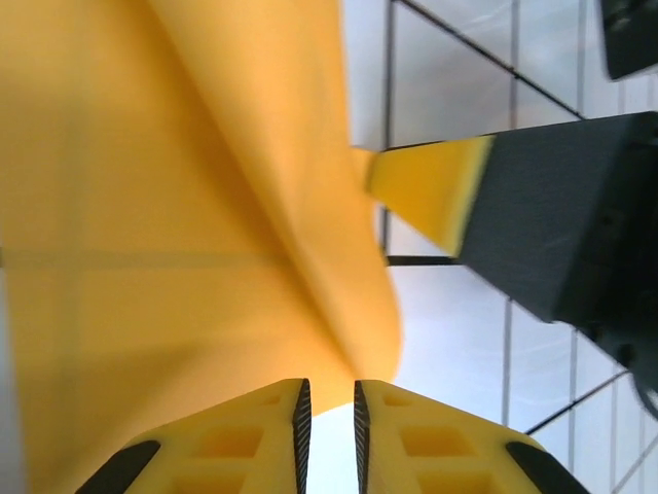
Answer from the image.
(1) The spot at (331, 258) is less than 9 cm from camera, true? Reply YES or NO.
Solution: NO
(2) If I'm looking through this camera, how far away is the spot at (152, 252)? [cm]
Solution: Around 9.7 cm
(3) Relative to the camera, is the spot at (573, 147) nearer than the spot at (265, 416)? Reply YES or NO.
Solution: NO
(4) Tell me how far into the scene the spot at (291, 102) sits, measured from the camera. [cm]
Solution: Around 11.8 cm
(5) What is the distance between the camera and the spot at (104, 395)? [cm]
Solution: Around 9.1 cm
(6) Looking at this photo, what's the depth of the spot at (398, 262)? [cm]
Solution: Around 15.6 cm
(7) Measure the straight-line distance from the spot at (104, 395) to the spot at (291, 102). [cm]
Solution: Around 9.0 cm
